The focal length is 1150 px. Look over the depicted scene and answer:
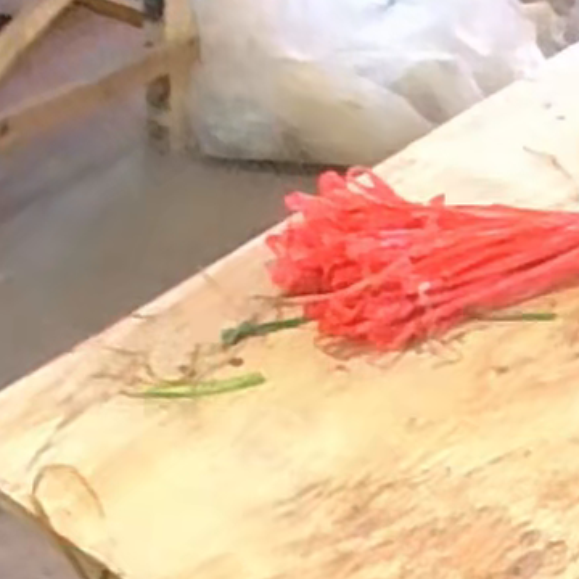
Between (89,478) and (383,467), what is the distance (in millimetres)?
126

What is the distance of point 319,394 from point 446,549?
4.17 inches

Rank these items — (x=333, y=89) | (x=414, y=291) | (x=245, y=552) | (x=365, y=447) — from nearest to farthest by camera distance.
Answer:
(x=245, y=552) < (x=365, y=447) < (x=414, y=291) < (x=333, y=89)

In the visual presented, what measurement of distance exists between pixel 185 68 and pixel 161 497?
1.278m

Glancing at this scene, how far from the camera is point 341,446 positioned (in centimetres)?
50.4

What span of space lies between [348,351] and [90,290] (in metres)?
1.015

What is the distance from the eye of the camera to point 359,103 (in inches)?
64.48

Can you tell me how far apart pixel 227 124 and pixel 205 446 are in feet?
4.090

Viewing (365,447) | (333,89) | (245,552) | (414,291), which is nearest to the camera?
(245,552)

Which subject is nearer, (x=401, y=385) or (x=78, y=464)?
(x=78, y=464)

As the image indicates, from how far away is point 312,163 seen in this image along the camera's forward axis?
1.728m

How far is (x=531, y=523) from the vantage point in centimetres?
46.7

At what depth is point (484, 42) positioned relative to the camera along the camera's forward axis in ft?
5.162

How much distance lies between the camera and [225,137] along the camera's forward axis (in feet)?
5.644

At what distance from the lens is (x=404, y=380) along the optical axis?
544 millimetres

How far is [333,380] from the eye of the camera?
1.773 feet

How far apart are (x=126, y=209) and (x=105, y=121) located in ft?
0.615

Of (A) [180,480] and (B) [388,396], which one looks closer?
(A) [180,480]

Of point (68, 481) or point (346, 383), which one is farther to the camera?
point (346, 383)

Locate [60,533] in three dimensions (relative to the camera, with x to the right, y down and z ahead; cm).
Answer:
(-9.3, 9.9, 45.7)

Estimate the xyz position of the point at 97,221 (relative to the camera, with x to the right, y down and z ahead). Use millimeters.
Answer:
(-255, -90, 1525)

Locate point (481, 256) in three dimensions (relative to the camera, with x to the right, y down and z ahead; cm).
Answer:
(9.9, -1.7, 59.3)

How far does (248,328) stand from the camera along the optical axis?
0.568 metres
